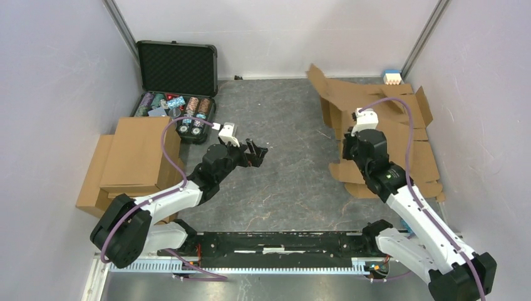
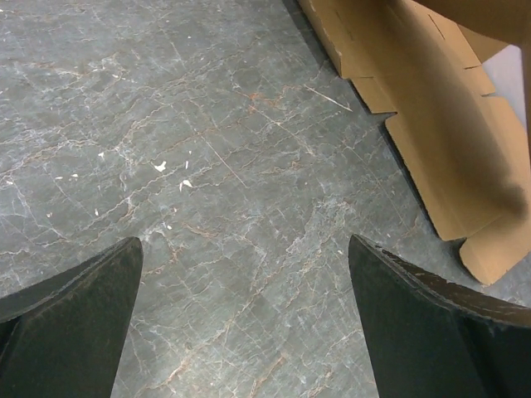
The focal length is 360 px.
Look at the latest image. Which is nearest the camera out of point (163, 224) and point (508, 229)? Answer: Point (163, 224)
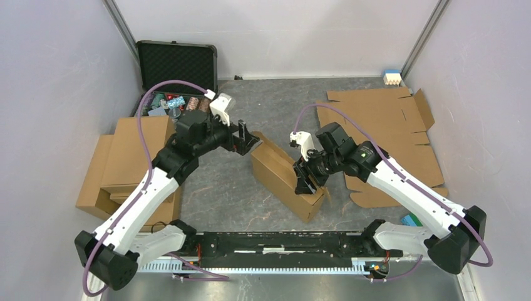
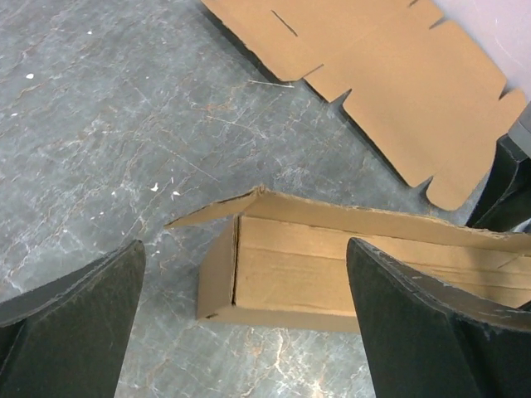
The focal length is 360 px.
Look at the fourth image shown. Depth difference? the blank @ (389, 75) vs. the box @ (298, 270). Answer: Roughly 356 millimeters
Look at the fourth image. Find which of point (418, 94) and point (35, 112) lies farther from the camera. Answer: Point (418, 94)
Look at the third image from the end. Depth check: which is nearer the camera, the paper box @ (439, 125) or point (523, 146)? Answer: The paper box @ (439, 125)
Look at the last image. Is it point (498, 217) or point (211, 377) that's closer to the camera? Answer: Point (498, 217)
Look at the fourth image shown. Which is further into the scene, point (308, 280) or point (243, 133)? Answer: Point (243, 133)
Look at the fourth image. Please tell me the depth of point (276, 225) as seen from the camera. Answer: Roughly 241 millimeters
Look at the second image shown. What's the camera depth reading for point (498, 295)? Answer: Roughly 434 millimeters
